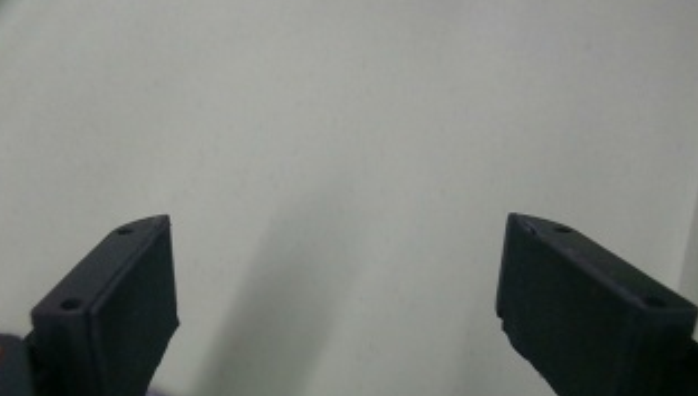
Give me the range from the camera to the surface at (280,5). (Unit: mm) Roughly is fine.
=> 190
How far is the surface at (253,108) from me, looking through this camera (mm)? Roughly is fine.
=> 173
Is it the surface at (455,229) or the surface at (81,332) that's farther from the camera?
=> surface at (455,229)
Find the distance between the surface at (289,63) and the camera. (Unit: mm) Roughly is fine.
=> 182
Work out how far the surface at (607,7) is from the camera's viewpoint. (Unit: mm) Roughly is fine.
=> 225
